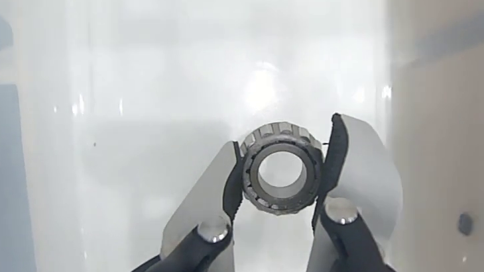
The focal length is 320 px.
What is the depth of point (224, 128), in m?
0.170
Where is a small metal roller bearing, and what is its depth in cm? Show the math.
Position in the image: (278, 137)
Edge pixels: (279, 122), (284, 213)
Size in pixels = sqrt((284 - 279)**2 + (213 - 122)**2) = 91 px
Physical size ~ 3.7 cm
Distance from the camera = focal length * physical size / size in pixels = 320 * 3.7 / 91 = 13.0 cm
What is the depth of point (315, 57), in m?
0.171
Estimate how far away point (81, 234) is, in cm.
16.7
